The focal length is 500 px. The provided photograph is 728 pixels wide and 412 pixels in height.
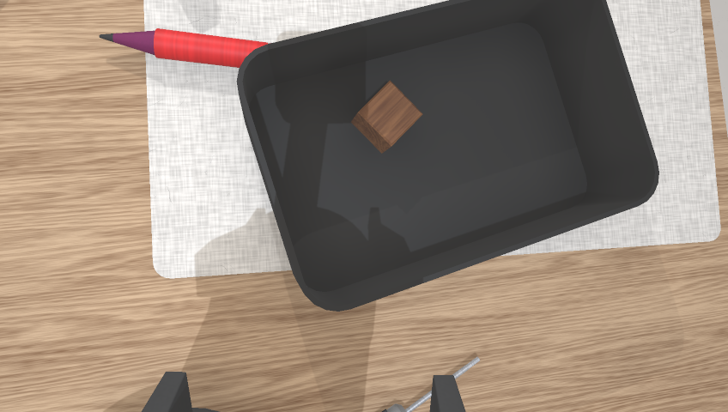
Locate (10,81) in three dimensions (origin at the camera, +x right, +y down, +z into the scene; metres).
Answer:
(-0.217, -0.077, 0.308)

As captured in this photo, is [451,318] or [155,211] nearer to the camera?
[155,211]

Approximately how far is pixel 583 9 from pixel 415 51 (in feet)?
0.362

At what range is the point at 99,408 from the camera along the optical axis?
1.004ft

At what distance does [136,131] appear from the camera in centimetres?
31.9

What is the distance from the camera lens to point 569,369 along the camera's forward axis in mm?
365

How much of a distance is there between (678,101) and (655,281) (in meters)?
0.143

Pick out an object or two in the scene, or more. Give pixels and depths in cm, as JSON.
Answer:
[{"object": "marker", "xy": [188, 46], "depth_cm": 31.0}, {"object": "bin", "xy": [474, 154], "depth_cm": 35.6}, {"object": "block", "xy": [386, 117], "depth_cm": 31.5}, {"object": "screwdriver", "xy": [427, 396], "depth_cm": 33.3}]

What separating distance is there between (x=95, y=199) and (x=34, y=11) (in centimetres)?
12.3

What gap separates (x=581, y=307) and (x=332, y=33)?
0.263 meters

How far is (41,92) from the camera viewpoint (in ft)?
1.019

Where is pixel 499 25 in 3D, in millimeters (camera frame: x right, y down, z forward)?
(98, -131, 362)

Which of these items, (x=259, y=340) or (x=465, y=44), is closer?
(x=259, y=340)

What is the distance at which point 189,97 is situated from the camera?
1.068 feet

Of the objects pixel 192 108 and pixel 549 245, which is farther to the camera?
pixel 549 245

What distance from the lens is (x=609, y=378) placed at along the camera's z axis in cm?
37.0

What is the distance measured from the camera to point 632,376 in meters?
0.373

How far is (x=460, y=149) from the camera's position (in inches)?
13.96
